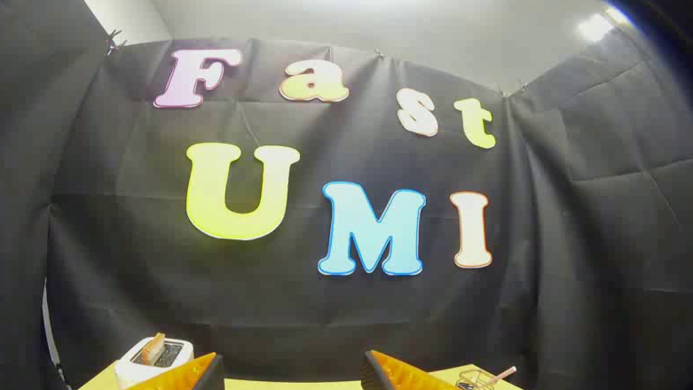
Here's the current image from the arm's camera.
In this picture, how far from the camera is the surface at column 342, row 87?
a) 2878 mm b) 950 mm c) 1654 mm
b) 950 mm
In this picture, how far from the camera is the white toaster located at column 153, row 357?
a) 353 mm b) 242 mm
a) 353 mm
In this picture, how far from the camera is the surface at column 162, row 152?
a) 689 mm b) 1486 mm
a) 689 mm
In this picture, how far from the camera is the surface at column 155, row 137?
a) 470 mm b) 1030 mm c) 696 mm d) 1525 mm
c) 696 mm
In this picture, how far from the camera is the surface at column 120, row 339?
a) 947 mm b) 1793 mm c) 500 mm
c) 500 mm
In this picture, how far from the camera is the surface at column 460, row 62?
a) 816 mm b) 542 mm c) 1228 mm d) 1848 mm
c) 1228 mm
